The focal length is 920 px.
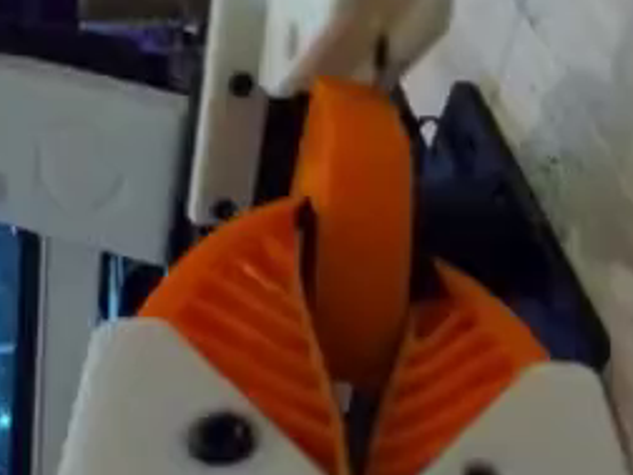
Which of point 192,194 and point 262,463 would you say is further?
point 192,194

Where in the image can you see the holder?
(355, 13)

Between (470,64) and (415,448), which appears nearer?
(415,448)

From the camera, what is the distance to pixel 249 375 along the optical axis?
0.528 feet

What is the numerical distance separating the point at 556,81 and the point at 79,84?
0.236 m

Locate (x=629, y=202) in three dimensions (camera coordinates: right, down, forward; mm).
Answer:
(131, -15, 382)

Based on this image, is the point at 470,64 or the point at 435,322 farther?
the point at 470,64

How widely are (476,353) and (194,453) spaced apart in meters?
0.056

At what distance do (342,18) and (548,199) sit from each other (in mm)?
266

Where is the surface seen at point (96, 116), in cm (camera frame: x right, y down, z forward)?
(-7.2, -4.0, 30.4)

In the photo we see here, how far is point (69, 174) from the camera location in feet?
1.016

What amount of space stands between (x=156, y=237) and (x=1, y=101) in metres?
0.068

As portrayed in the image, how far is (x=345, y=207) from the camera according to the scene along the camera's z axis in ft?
0.615

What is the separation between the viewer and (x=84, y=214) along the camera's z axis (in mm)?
313

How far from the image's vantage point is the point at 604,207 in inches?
15.77

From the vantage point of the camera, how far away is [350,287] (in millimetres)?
183

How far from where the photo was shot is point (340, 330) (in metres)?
0.181

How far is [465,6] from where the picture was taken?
0.533 meters
